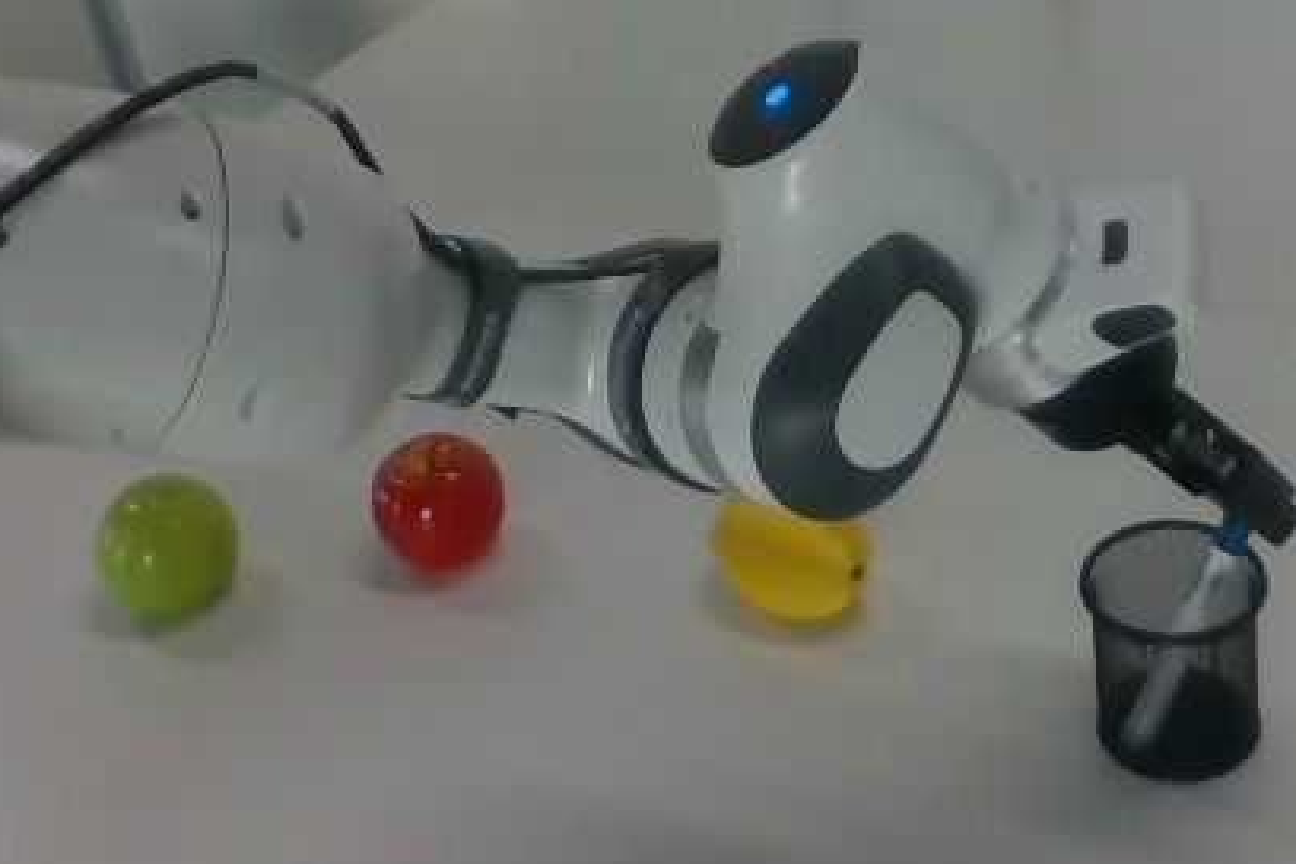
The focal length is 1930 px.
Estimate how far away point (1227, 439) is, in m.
0.88
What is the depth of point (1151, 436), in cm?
85.0
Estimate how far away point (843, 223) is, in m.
0.72
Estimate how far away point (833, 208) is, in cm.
71.5
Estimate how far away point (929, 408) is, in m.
0.73
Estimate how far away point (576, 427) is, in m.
0.80
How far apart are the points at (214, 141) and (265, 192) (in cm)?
3.0
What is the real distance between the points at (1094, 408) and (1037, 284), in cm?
8.0
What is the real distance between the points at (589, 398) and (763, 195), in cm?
12.8
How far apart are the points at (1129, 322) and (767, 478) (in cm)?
16.7
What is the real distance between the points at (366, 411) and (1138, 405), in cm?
36.4
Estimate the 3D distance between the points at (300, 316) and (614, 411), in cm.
22.9
